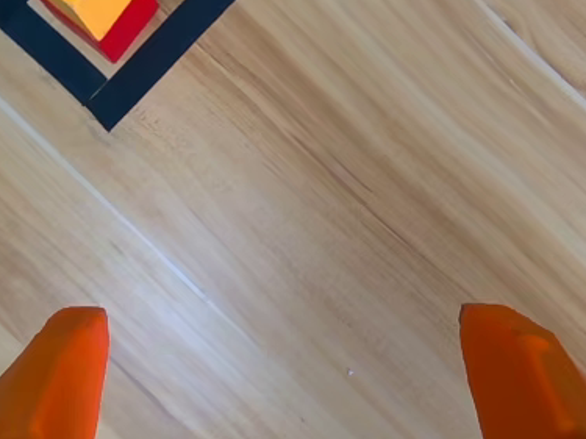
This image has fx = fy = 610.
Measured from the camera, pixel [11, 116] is 337 mm away.
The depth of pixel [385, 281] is 338 mm.
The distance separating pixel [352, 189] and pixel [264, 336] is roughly 93 mm.
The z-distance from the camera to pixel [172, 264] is 335 mm.
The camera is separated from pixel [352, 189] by 340 mm.
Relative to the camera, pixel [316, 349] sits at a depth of 335 mm.
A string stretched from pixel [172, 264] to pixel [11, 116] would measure 121 mm.
